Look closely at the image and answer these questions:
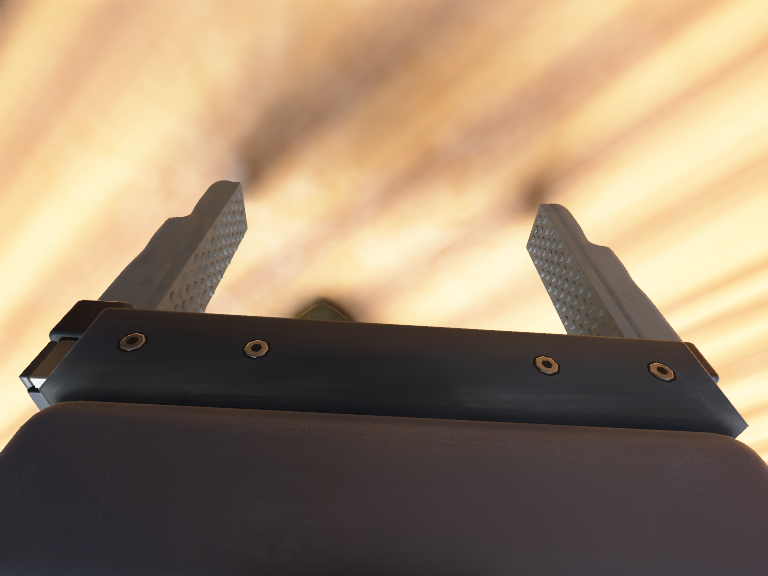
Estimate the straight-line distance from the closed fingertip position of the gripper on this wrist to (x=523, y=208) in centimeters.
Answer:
5.8

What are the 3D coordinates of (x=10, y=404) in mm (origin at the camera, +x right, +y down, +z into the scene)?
(-231, 72, 259)

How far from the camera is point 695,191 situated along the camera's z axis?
0.170 meters

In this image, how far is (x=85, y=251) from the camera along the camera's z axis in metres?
0.190

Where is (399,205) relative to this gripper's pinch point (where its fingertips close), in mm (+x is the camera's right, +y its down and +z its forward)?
(4, -7, 13)

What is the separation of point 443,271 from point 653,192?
0.091m

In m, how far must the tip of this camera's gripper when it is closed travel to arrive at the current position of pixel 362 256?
0.034

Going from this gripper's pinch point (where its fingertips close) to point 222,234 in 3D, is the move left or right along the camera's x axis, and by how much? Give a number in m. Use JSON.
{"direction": "left", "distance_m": 0.055}

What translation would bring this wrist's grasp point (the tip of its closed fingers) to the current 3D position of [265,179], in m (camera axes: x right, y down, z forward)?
(-0.050, -0.016, 0.007)

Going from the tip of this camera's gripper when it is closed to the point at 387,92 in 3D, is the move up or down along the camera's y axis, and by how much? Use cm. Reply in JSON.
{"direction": "up", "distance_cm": 4.1}

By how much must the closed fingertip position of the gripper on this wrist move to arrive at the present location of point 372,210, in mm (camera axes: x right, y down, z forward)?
(-7, -5, 15)

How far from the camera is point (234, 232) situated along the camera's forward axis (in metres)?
0.149

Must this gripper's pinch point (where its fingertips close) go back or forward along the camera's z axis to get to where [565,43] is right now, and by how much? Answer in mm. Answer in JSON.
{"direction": "back", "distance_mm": 23}

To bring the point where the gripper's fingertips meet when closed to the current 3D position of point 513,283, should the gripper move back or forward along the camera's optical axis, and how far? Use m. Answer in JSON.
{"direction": "forward", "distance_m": 0.038}

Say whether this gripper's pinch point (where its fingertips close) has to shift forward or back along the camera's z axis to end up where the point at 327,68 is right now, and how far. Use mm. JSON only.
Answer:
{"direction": "back", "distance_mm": 18}

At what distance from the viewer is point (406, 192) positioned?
17.1 centimetres

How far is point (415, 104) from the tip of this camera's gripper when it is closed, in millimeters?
41

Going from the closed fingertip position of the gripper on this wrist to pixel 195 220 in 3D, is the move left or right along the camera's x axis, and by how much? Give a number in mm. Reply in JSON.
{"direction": "left", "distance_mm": 60}

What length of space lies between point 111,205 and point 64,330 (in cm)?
11.2

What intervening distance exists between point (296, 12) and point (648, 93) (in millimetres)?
123
